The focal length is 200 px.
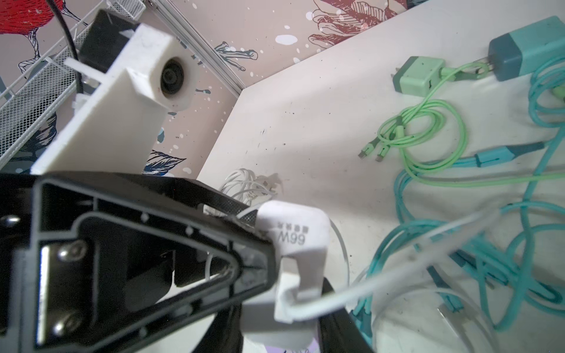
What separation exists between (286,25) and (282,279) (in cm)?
59.7

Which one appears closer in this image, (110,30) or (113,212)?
(113,212)

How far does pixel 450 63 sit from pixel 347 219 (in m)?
0.235

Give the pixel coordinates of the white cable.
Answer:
(382, 275)

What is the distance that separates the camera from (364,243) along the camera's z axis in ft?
0.726

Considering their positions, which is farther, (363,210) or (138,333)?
(363,210)

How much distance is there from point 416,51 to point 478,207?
9.53 inches

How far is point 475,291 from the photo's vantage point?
6.12 inches

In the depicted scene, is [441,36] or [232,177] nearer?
[441,36]

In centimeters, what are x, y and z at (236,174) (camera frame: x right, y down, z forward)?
(-10.4, 0.3, 45.7)

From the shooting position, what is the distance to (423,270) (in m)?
0.180

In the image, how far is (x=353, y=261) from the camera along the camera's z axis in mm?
220

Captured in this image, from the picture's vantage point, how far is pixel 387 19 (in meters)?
0.421

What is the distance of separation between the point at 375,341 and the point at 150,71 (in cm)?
25.3

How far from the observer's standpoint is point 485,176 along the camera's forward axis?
18.5 centimetres

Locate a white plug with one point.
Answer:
(293, 302)

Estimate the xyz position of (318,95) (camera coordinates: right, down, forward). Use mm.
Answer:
(76, -151, 410)

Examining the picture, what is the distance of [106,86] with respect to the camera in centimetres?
9.3

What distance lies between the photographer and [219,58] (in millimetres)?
679
